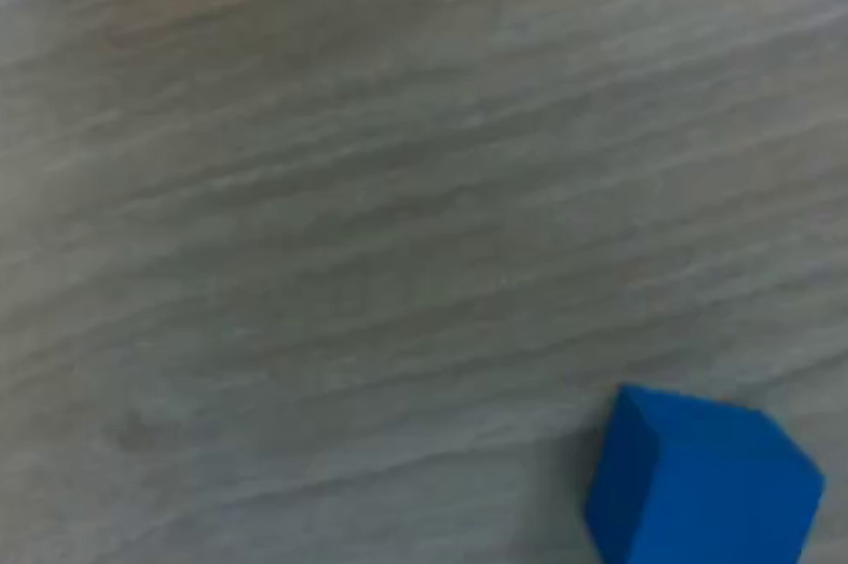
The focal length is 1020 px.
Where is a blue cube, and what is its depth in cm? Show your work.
Position in the image: (703, 503)
Edge pixels: (595, 480), (807, 533)
Apparent size = √((807 - 595)² + (533 - 480)²) = 219 px
Real size ≈ 3.4 cm
Depth = focal length × real size / apparent size = 1020 × 3.4 / 219 = 15.8 cm
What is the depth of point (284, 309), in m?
0.17
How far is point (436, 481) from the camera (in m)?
0.18
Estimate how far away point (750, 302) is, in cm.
17.1
